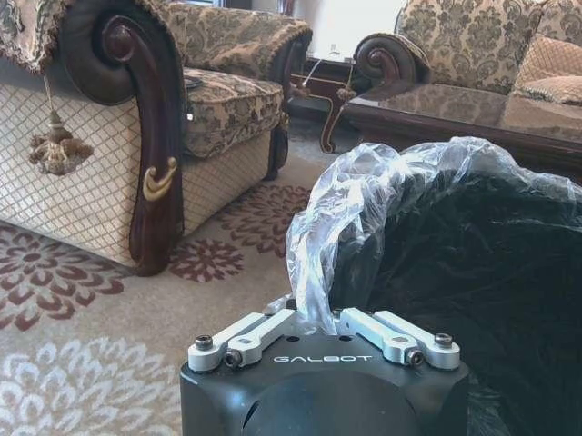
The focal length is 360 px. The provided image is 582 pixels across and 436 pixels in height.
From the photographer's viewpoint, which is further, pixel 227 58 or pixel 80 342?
pixel 227 58

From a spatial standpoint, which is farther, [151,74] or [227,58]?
[227,58]

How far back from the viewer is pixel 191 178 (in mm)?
995

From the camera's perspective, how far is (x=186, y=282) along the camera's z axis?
3.112 feet

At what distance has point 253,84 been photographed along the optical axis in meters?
1.160

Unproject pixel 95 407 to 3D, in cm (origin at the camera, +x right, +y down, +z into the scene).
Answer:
(-34.5, 32.1, 61.9)

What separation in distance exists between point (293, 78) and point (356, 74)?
1.186 feet

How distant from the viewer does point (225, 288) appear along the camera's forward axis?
94.4 centimetres

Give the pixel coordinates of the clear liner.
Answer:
[364,199]

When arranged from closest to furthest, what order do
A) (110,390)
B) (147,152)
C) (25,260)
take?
(110,390)
(147,152)
(25,260)

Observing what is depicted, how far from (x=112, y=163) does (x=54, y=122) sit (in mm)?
200

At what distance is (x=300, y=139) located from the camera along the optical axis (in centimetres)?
231.0

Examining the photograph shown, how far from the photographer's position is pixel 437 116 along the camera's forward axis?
66.5 cm

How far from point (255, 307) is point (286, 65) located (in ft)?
3.198

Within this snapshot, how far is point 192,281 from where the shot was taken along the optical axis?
3.121ft

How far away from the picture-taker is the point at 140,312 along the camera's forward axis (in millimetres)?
828

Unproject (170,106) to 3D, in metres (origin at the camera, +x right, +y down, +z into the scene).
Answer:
(-0.278, -0.266, 0.810)

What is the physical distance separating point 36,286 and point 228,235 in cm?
53.2
